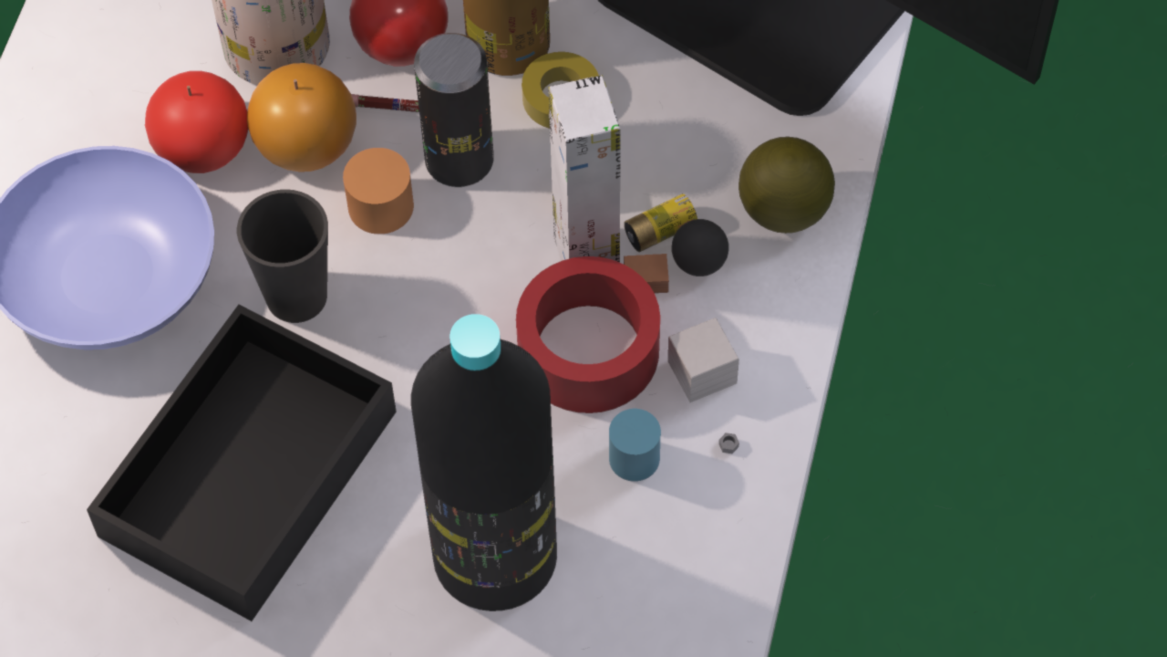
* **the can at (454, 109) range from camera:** 1.89 metres
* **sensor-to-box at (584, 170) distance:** 1.80 metres
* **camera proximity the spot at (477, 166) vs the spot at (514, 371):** The spot at (514, 371)
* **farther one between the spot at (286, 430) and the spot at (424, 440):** The spot at (286, 430)
